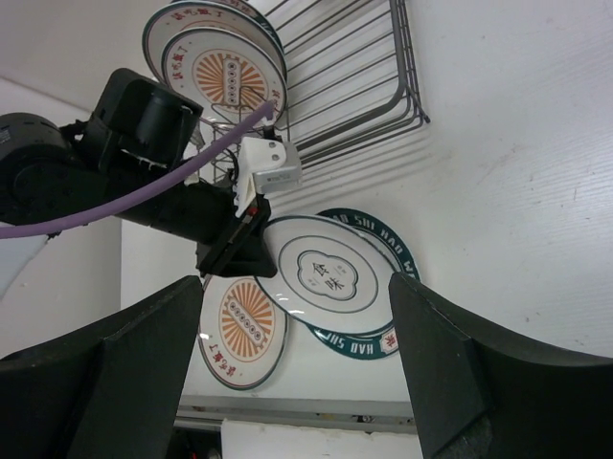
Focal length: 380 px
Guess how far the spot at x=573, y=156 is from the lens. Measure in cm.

33.9

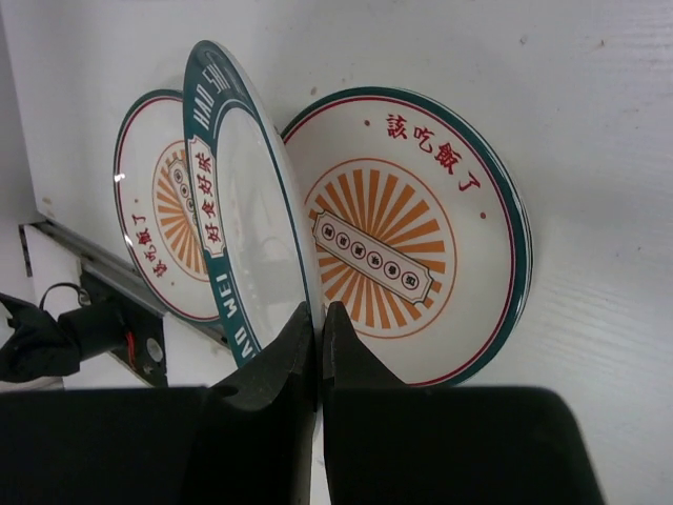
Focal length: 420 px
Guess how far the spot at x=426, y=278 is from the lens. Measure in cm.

23.7

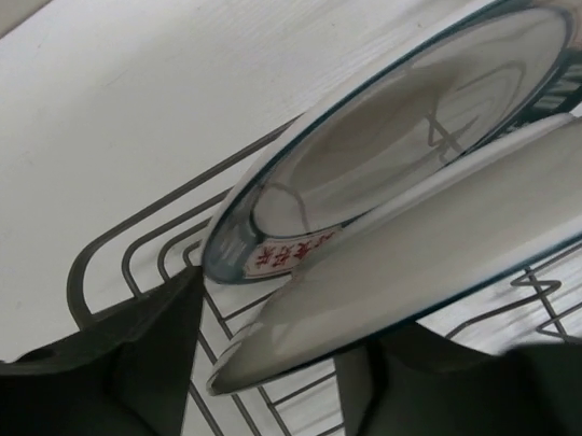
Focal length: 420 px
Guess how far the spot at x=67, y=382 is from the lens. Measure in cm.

5.4

